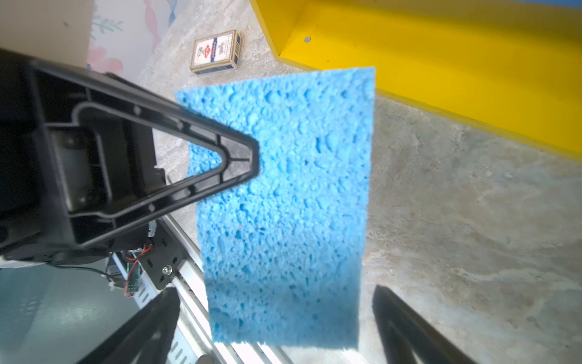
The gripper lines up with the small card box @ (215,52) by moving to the left.
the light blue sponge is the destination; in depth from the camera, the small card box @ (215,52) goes closer
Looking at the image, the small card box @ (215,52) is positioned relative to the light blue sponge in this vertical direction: up.
